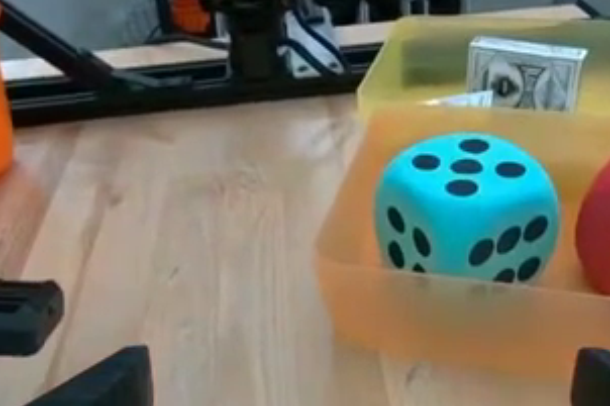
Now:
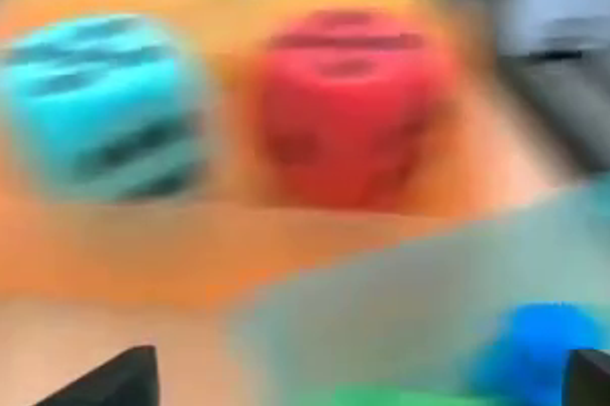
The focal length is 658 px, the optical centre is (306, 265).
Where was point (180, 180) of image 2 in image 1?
[535, 270]
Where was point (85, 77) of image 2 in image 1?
[477, 185]
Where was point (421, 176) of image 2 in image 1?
out of view
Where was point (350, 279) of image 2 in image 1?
out of view
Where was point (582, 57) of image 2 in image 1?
out of view
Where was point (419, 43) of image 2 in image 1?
out of view
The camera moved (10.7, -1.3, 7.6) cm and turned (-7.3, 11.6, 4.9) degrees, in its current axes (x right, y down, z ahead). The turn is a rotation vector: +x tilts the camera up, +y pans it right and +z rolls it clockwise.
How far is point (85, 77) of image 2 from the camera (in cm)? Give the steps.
In image 1: (477, 185)
Lens distortion: small
With the camera's turn undone = (477, 185) rotated by (7.3, -11.6, -4.9) degrees = (332, 93)
Shift in x = 332 - 85 = 247 px
Pixels from centre = 332 - 306 = 26 px
Depth = (focal length * move right - pixels from centre * move ahead) / shift = (658 * 10.7 - 26 * 7.6) / 247 = (7040.6 - 197.6) / 247 = 6843 / 247 = 27.7 cm
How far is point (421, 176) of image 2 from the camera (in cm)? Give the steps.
In image 1: out of view, so can't triangulate
Depth by eye ~ 32.8 cm
